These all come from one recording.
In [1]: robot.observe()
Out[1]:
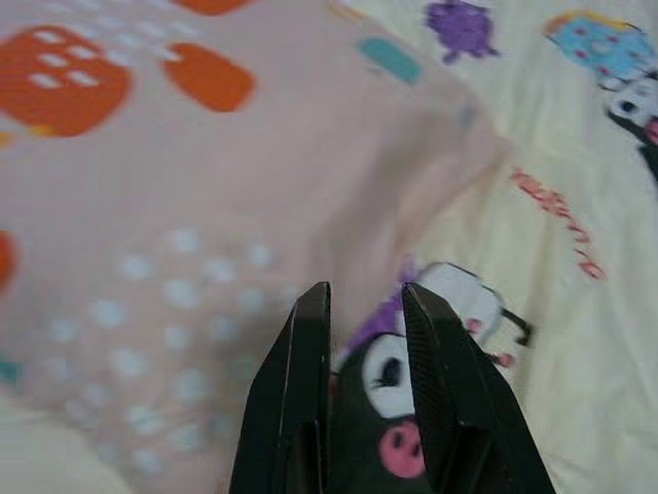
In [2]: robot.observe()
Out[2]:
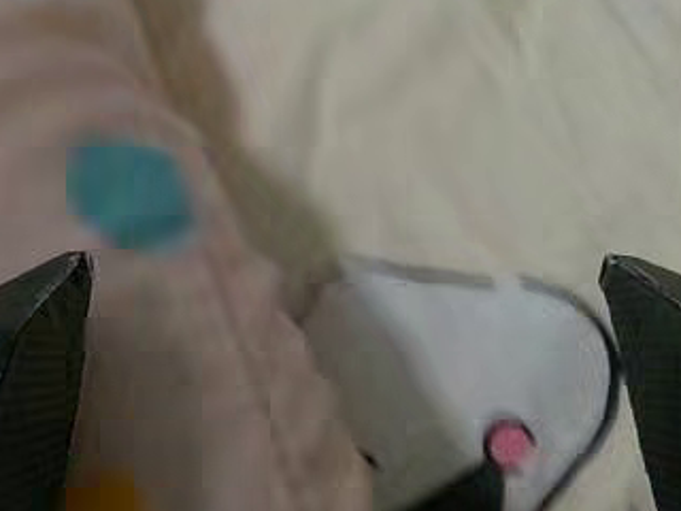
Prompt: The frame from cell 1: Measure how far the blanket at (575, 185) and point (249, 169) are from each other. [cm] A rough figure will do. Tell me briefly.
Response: It's about 34cm.

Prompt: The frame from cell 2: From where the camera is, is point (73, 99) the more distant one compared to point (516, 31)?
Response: Nope.

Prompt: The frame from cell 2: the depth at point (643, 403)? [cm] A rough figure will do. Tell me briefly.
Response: The depth is 11cm.

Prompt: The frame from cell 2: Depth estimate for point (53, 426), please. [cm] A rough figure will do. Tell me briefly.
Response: 9cm or so.

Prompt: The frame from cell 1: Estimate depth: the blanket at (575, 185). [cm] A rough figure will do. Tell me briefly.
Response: The blanket at (575, 185) sits about 41cm away.

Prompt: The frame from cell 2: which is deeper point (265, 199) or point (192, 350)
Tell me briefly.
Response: It's point (265, 199).

